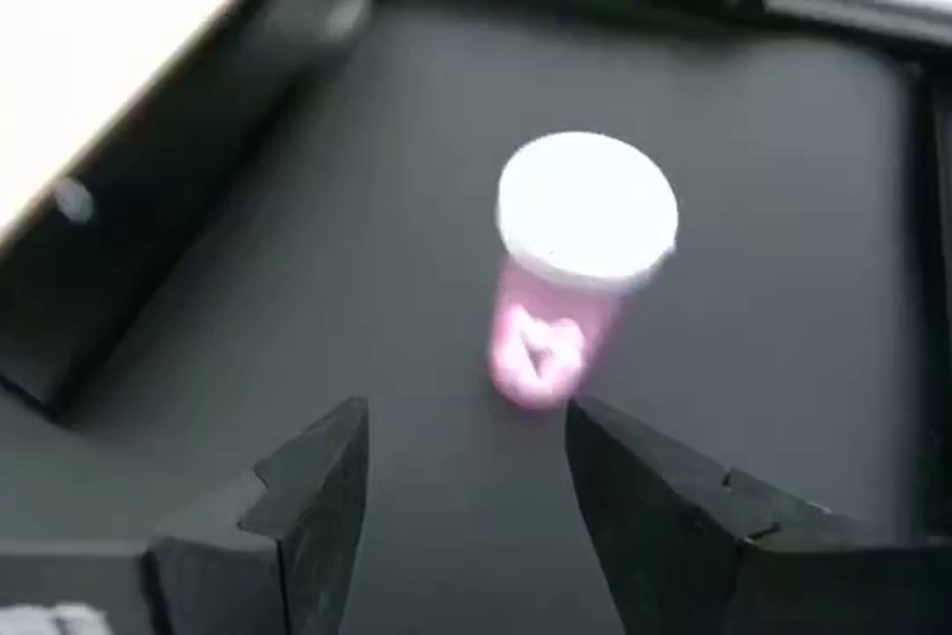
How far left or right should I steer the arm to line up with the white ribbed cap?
Just about 0.7 in right.

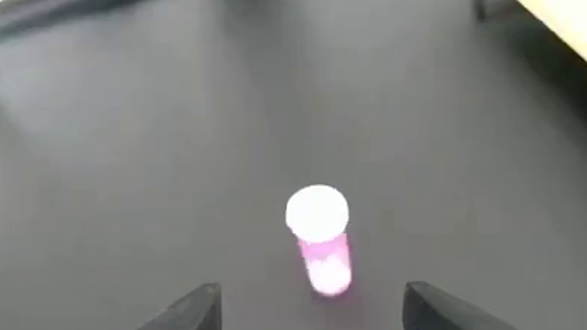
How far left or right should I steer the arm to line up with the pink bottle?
Just about 0.5 in right.

